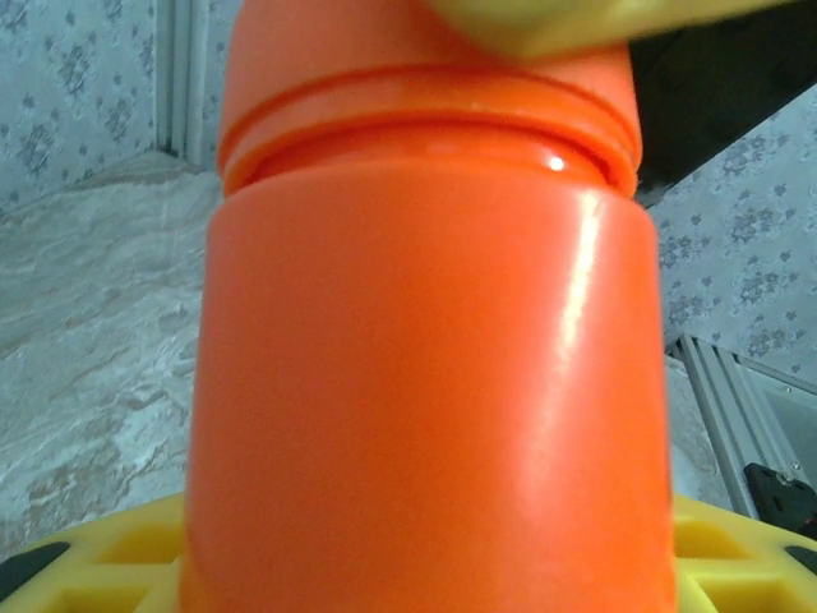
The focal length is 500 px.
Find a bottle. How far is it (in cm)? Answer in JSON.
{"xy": [421, 383], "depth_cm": 4.7}
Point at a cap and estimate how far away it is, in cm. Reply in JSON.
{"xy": [421, 51], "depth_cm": 5.0}
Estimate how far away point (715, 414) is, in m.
0.55
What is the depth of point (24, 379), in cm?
33.0
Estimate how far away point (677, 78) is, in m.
0.10
